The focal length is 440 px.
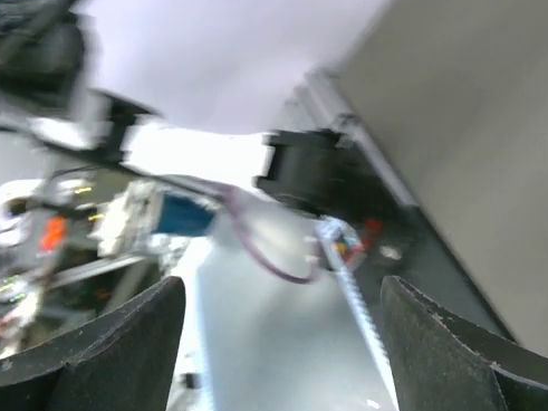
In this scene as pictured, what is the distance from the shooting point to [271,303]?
0.658 metres

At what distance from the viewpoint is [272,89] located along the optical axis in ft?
2.474

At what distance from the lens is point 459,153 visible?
17.69 inches

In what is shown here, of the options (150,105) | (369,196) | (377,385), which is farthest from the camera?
(150,105)

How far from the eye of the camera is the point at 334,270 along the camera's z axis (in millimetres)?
563

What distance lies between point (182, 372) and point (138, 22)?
0.602m

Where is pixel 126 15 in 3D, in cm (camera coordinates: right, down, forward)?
(-20.6, -26.7, 63.3)

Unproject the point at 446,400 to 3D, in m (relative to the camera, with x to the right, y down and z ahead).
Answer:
(0.035, 0.040, 0.085)

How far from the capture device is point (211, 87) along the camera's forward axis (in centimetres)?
72.9

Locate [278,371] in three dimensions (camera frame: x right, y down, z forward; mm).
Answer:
(6, 229, 594)

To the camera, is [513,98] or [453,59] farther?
[453,59]

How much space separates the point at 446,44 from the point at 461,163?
0.535 ft

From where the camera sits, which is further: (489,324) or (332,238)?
(332,238)

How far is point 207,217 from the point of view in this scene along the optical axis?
864 millimetres

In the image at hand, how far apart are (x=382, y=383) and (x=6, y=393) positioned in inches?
17.56

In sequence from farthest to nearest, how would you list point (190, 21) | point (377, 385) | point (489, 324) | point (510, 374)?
1. point (190, 21)
2. point (377, 385)
3. point (489, 324)
4. point (510, 374)

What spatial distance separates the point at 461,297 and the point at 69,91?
0.368 metres

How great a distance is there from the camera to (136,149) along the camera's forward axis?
53.7 centimetres

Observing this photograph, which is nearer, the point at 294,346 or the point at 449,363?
the point at 449,363

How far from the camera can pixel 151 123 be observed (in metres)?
0.545

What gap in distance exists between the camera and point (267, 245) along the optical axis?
722mm

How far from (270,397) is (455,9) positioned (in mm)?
549

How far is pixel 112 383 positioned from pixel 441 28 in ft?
1.840
